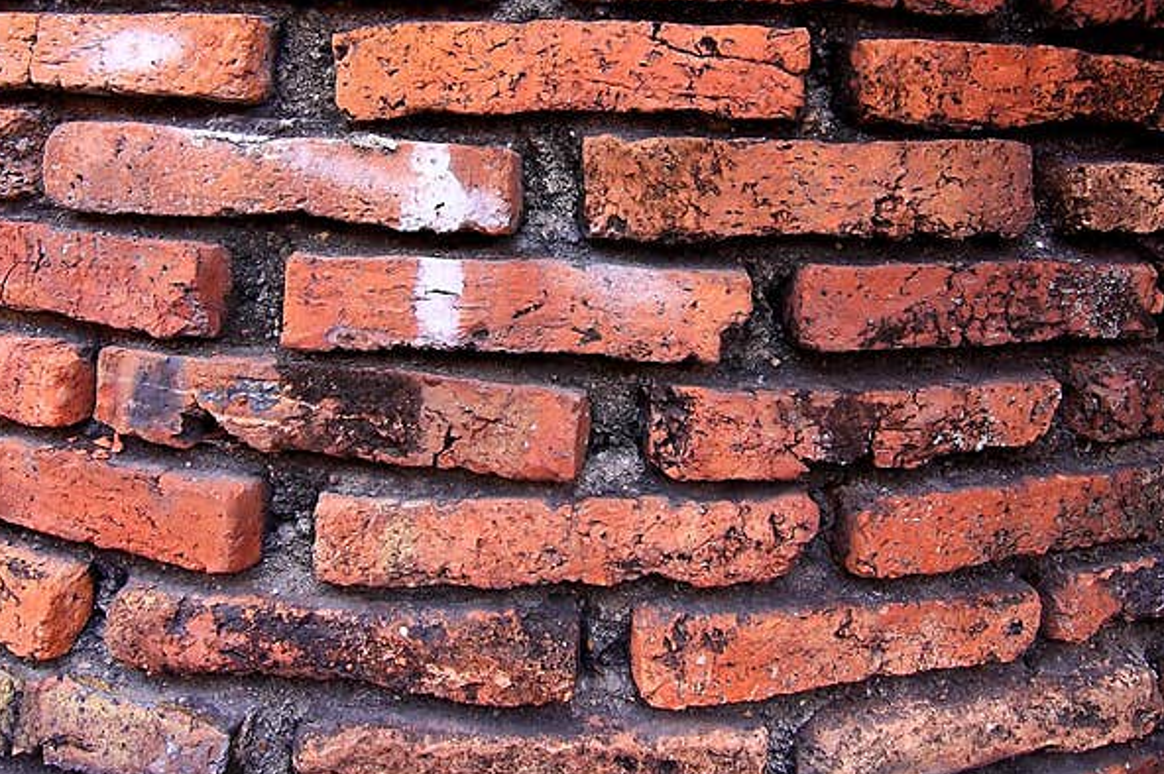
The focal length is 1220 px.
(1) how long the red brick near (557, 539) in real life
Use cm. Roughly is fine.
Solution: 21 cm.
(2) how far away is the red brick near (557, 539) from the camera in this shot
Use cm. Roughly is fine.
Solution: 53 cm.
